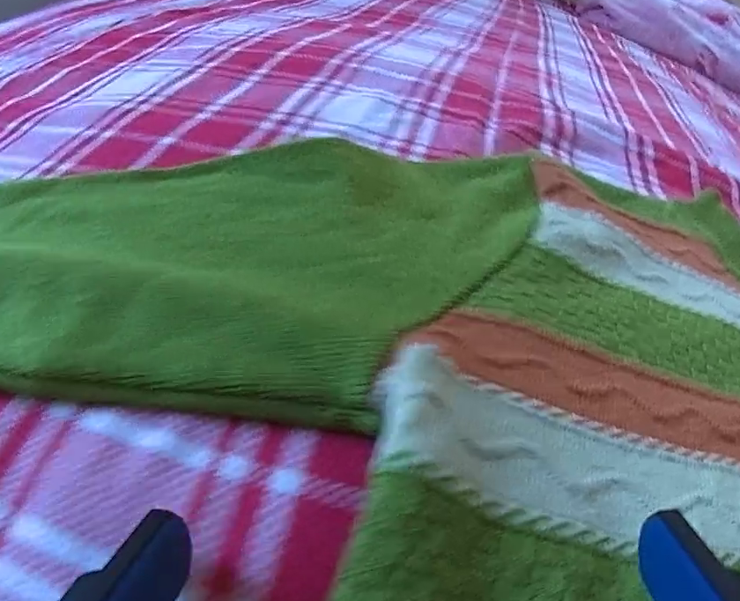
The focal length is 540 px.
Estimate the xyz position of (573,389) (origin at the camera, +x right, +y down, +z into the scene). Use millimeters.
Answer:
(61, 26, 153)

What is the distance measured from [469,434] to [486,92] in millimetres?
324

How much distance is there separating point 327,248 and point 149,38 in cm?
36.2

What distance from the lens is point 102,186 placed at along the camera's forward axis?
21.3 centimetres

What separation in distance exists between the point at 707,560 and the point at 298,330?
120 millimetres

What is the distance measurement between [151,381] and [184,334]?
0.69 inches

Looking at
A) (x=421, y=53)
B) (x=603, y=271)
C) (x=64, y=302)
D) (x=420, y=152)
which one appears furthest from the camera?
(x=421, y=53)

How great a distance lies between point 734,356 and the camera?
0.180 m

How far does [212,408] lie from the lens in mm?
139

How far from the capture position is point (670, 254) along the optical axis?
23.6 cm

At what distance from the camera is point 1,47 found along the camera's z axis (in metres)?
0.406

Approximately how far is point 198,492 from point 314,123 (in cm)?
22.4

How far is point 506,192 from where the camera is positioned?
24.2cm

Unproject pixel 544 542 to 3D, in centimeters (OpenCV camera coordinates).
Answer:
(4.2, 5.7, 11.5)

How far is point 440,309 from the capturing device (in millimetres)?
169

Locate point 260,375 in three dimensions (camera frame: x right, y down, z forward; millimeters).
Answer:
(-30, 20, 142)

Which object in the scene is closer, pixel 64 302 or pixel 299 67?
pixel 64 302

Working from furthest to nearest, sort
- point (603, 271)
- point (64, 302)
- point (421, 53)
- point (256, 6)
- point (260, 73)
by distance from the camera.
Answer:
1. point (256, 6)
2. point (421, 53)
3. point (260, 73)
4. point (603, 271)
5. point (64, 302)

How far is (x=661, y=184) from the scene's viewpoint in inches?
13.07

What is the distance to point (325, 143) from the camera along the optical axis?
0.776 feet

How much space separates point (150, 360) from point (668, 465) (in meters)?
0.152

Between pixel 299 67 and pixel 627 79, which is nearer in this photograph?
pixel 299 67

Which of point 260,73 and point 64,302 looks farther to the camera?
point 260,73
